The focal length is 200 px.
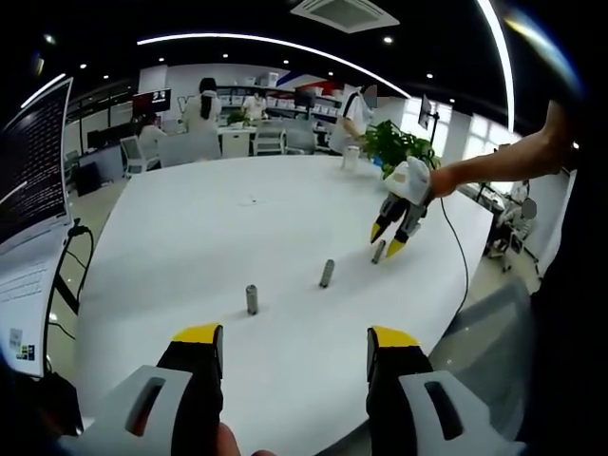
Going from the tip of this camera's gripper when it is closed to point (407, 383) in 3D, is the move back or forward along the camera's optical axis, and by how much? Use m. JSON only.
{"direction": "back", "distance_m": 0.063}

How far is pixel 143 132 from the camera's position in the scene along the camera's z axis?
56.48 inches

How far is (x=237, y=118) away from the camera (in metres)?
3.036

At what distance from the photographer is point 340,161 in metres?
1.273

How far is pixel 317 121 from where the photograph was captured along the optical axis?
5.202m

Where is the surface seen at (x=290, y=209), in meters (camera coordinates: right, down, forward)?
(-0.026, -0.079, 0.581)

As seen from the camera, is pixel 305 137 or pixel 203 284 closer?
pixel 203 284

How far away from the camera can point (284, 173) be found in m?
0.882

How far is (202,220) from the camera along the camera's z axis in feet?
1.564

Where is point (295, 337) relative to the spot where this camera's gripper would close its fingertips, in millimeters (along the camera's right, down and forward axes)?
(-8, 85, 145)

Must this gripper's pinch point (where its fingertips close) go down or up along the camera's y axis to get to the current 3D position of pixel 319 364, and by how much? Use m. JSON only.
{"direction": "down", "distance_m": 0.112}

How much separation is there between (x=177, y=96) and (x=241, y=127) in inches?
110.68

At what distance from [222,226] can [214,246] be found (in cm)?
8.1

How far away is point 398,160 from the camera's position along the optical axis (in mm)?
750

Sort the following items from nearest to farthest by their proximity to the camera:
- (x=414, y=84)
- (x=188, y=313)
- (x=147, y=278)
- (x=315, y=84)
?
(x=188, y=313) < (x=147, y=278) < (x=414, y=84) < (x=315, y=84)

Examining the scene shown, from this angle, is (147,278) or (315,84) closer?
(147,278)

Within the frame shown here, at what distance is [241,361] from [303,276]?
19.1 cm

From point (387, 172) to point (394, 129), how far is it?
242mm

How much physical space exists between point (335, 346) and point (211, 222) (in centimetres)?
40.2

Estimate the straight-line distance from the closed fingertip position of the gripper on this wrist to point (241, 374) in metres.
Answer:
0.163

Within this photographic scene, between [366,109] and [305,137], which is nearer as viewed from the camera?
[366,109]

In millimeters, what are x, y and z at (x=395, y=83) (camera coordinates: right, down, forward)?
(2834, -4509, 4113)

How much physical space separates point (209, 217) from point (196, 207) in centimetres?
7.9

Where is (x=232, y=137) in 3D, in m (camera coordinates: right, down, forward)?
(-0.973, -1.444, 2.561)

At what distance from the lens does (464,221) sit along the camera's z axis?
0.759m

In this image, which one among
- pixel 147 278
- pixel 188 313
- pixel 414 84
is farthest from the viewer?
pixel 414 84

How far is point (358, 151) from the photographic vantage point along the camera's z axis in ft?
3.300
